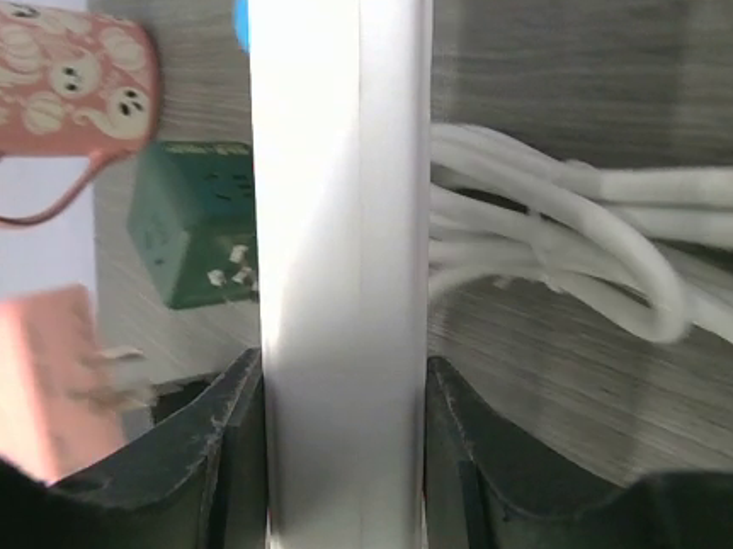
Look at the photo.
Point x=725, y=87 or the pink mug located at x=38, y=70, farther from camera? pink mug located at x=38, y=70
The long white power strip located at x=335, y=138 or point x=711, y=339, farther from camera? point x=711, y=339
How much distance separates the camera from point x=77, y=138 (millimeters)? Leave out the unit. 387
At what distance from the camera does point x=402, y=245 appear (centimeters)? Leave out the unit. 11.0
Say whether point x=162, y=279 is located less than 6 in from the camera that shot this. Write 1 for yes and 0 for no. 0
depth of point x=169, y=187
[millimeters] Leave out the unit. 282
